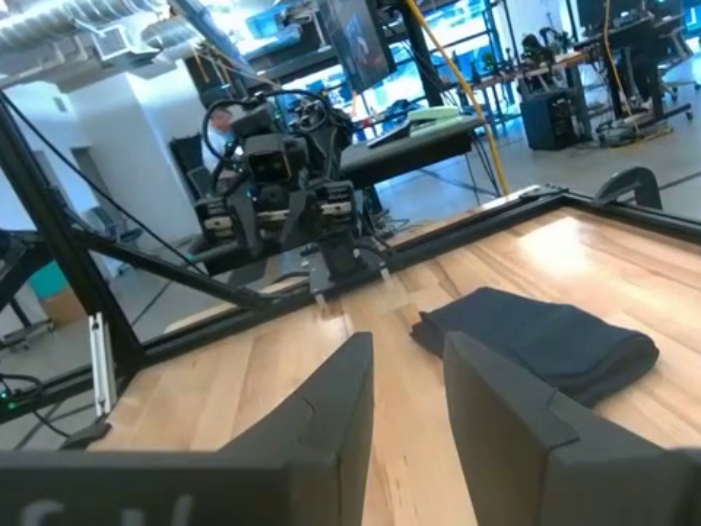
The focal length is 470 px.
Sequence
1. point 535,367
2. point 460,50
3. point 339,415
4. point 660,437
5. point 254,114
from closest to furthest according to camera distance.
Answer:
point 339,415 < point 660,437 < point 535,367 < point 254,114 < point 460,50

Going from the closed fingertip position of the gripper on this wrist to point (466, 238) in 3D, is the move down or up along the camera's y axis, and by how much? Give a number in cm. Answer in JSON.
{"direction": "up", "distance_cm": 5.7}

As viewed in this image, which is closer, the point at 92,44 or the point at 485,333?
the point at 485,333

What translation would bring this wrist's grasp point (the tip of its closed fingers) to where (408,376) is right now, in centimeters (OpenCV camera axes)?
(4.2, 9.2, 35.4)

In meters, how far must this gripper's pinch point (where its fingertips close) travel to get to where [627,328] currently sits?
0.37

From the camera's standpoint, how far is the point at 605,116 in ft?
15.01

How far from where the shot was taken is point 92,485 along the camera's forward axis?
3.6cm

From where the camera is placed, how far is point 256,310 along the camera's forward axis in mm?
756

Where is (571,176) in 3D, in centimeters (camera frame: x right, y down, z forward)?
(179.6, -70.4, 376.7)

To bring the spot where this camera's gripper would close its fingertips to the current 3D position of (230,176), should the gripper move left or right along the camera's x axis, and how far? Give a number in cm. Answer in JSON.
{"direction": "left", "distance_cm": 15.5}

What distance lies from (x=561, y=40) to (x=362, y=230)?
14.682 ft

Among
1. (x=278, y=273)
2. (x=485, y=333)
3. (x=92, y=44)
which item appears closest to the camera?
(x=485, y=333)

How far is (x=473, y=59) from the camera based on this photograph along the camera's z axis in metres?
4.70

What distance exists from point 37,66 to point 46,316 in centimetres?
264.8

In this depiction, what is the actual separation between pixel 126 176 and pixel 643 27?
550.9 centimetres

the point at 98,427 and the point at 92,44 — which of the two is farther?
the point at 92,44

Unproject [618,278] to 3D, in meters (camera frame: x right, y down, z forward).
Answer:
(0.281, 0.016, 0.484)

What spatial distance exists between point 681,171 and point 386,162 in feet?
9.61

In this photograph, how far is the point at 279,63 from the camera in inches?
205.19

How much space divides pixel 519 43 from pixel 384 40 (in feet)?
14.03

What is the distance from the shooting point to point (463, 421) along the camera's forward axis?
0.09 m

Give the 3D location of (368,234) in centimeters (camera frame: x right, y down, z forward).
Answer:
(3.1, -4.6, 78.0)

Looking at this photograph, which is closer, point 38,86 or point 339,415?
point 339,415

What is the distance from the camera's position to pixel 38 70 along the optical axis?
16.621 feet

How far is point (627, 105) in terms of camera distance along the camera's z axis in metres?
4.26

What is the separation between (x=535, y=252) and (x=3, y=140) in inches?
28.45

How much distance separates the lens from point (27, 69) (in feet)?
16.55
